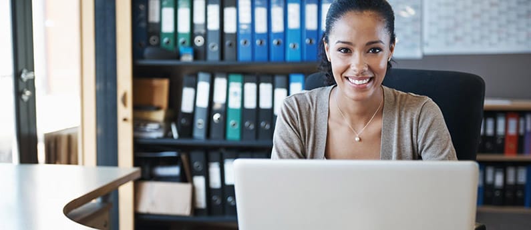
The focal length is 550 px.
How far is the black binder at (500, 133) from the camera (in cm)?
271.5
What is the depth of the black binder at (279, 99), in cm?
273.8
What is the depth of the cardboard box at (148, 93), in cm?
290.8
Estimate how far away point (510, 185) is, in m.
2.734
